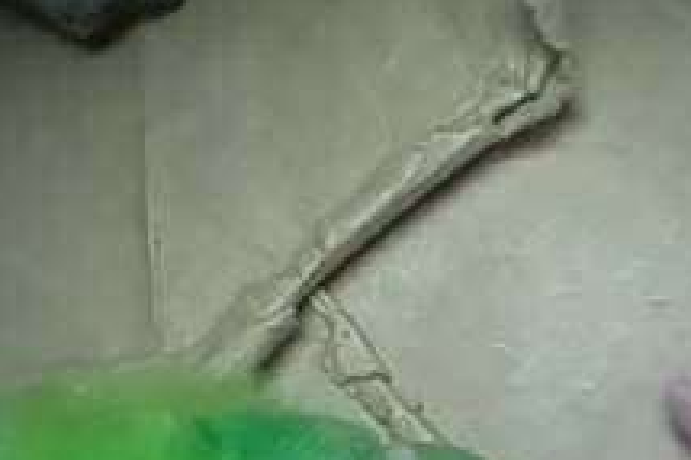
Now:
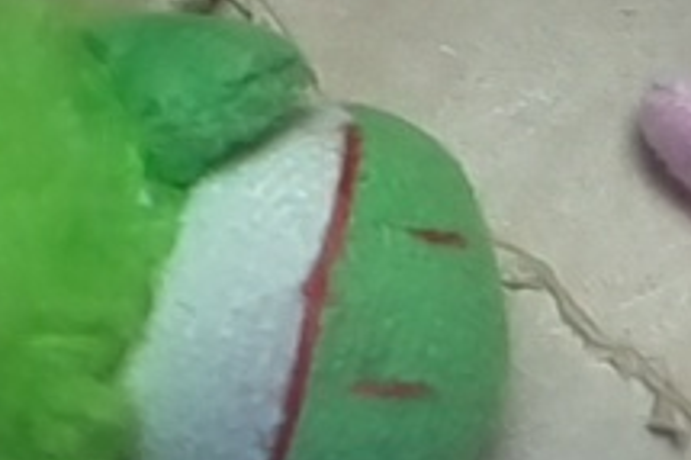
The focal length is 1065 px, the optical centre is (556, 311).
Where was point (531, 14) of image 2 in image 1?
[574, 309]
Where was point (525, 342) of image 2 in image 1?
out of view
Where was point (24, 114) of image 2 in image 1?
out of view
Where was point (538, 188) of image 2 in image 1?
out of view
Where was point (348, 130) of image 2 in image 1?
out of view
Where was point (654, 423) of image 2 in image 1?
out of view
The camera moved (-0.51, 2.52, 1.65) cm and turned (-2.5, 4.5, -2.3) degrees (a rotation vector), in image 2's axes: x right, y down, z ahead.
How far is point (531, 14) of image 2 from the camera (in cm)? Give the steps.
In image 1: (574, 309)
Lens distortion: small
Without the rotation = (574, 309) rotated by (2.5, -4.5, 2.3) degrees = (491, 261)
Disparity in y = 261 - 14 = 247 px
Pixels from centre = 261 - 311 = -50 px
Depth = (focal length * move down - pixels from centre * move ahead) / disparity = (1065 * 2.52 - (-50) * 1.65) / 247 = (2683.8 - (-82.5)) / 247 = 2766.3 / 247 = 11.2 cm
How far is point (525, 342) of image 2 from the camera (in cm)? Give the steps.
In image 1: out of view, so can't triangulate
Depth ~ 10.7 cm
